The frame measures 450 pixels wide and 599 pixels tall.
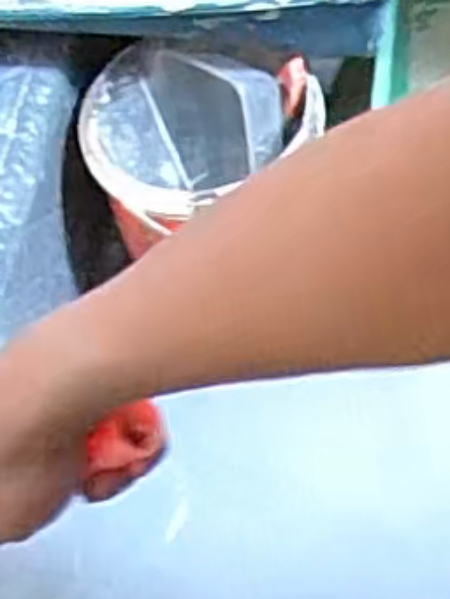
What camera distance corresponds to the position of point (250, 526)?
822mm

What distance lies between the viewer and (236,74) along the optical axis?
76.7cm

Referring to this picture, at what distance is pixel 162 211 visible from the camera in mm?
747

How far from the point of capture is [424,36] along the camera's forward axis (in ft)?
3.356

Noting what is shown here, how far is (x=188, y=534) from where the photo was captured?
0.817m

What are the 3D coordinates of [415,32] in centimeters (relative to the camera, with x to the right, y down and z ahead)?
(19.8, -27.7, 102.1)

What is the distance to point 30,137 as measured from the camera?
77.8 cm

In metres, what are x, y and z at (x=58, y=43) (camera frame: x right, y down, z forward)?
(-0.131, -0.201, 0.791)

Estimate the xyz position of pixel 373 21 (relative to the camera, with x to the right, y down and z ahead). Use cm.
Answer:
(11.0, -20.7, 73.4)

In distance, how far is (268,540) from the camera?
822 millimetres

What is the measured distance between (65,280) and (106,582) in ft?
0.758

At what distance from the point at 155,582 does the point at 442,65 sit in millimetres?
560

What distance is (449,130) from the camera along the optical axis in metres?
0.289

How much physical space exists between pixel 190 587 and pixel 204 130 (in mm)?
381

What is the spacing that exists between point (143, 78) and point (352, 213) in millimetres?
544

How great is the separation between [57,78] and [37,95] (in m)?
0.022

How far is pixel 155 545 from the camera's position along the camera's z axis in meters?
0.814
